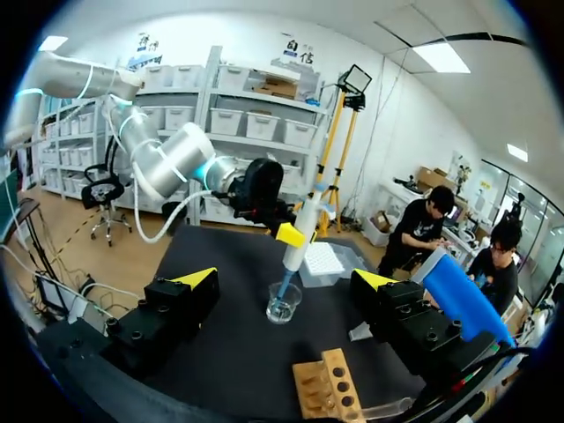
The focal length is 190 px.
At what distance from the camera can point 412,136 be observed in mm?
2336

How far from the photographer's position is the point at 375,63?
1.769 meters

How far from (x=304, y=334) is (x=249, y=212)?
290mm

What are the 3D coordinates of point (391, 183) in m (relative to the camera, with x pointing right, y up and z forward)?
(1.350, 0.281, 2.084)

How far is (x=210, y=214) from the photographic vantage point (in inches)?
71.38

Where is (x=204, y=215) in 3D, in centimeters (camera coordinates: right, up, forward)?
(-84.7, -10.0, 180.7)

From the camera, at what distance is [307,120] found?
6.551 ft

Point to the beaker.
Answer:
[284, 308]

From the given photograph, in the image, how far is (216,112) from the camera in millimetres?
1384

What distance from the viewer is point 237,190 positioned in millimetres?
337

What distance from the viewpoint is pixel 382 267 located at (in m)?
1.296

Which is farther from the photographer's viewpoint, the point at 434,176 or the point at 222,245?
the point at 434,176

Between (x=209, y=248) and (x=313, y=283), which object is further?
(x=209, y=248)

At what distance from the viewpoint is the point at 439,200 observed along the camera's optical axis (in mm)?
988

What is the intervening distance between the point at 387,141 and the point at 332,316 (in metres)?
2.645

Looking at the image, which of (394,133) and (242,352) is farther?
(394,133)

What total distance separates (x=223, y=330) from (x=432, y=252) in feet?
4.843

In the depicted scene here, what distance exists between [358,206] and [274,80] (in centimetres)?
206.7
